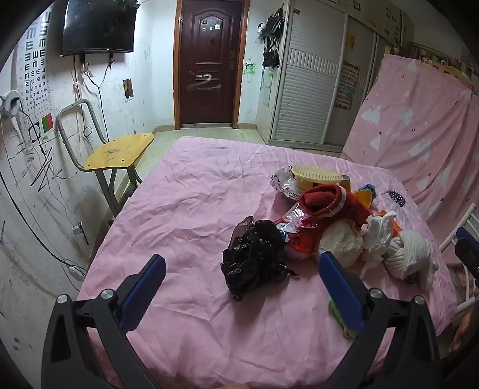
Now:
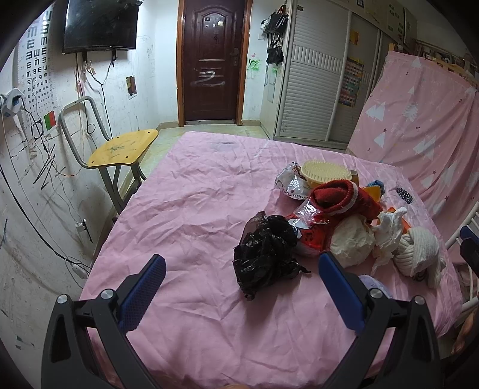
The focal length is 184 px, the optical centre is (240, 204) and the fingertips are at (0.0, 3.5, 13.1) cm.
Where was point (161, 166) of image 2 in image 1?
[155, 171]
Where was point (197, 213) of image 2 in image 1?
[189, 217]
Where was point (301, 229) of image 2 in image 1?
[289, 234]
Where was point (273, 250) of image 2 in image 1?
[261, 254]
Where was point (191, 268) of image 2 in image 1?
[182, 270]
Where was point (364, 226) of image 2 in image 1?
[352, 229]
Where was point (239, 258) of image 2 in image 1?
[227, 261]
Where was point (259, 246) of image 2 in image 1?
[246, 250]
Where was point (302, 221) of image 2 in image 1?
[290, 225]
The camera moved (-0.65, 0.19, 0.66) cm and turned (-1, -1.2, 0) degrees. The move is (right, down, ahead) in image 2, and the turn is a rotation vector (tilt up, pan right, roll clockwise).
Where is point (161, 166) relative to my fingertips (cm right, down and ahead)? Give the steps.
Same point in image 1: (155, 171)
Lens distortion: small
Corrected for the turn = (155, 171) rotated by (1, 1.2, 0) degrees = (159, 168)
Disparity in x = 159 - 161 = -2 px, too small to triangulate
Depth ≈ 27.7 cm
Right of the camera ≈ -12.9 cm
Down from the camera ≈ -6.1 cm
From the fingertips = (right, down, depth) - fingertips = (-12.9, -6.1, 27.7) - (0.0, 3.5, 13.1) = (-12.9, -9.6, 14.6) cm
Would the fingertips close on that exact spot? no
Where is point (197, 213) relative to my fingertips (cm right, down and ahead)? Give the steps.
Same point in image 1: (189, 217)
Lens distortion: small
Corrected for the turn = (189, 217) rotated by (1, 1.2, 0) degrees = (193, 214)
Disparity in x = 193 - 197 = -4 px, too small to triangulate
Depth ≈ 20.9 cm
Right of the camera = (x - centre x) × depth / focal length = (197 - 240) × 20.9 / 184 = -4.9 cm
Down from the camera = (y - centre y) × depth / focal length = (213 - 204) × 20.9 / 184 = 1.0 cm
From the fingertips = (right, down, depth) - fingertips = (-4.9, 1.0, 20.9) - (0.0, 3.5, 13.1) = (-4.9, -2.5, 7.8) cm
Would the fingertips close on that exact spot? no
